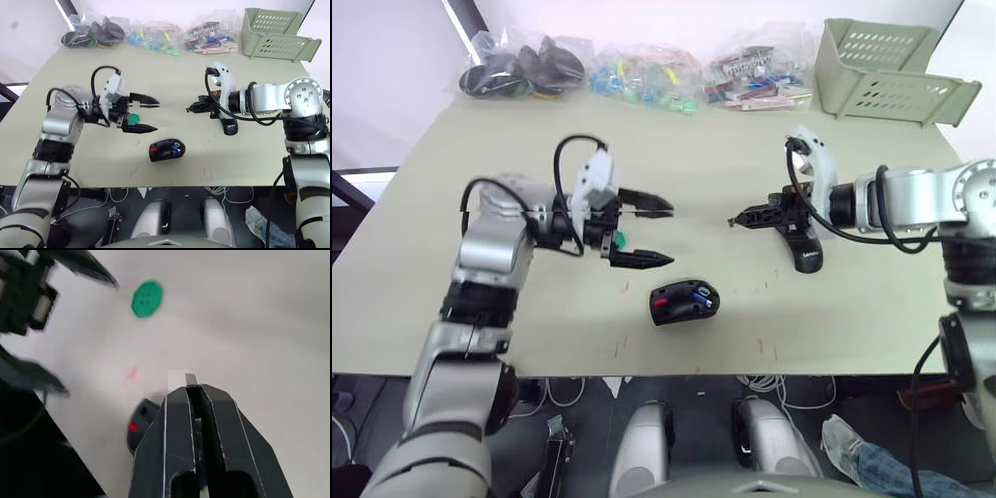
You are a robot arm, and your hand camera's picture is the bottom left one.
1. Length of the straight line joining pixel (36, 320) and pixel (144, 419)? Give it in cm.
The distance is about 12.2 cm.
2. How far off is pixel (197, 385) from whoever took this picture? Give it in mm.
Roughly 92 mm from the viewpoint.
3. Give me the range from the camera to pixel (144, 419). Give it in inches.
Looks like 9.2 in.
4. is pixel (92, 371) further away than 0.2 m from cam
yes
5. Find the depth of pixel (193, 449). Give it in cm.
Roughly 6.1 cm.
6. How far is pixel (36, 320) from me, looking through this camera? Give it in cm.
It's 19.6 cm away.
